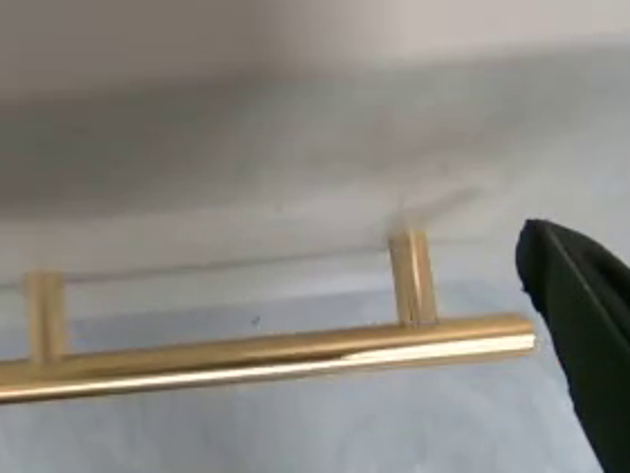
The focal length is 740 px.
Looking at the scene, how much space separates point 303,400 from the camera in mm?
619

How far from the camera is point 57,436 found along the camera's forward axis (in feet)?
1.971

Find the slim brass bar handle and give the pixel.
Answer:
(243, 359)

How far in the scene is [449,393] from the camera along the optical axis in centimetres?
62.9

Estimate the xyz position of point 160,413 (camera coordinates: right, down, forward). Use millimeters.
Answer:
(-132, 151, 610)

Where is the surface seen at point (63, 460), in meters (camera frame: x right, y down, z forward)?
(-0.215, 0.192, 0.598)

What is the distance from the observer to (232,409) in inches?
24.21

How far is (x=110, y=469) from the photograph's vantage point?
1.969 ft

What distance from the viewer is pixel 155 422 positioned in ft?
1.997

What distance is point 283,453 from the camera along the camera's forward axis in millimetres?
612

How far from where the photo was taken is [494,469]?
62.7cm

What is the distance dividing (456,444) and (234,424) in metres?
0.183
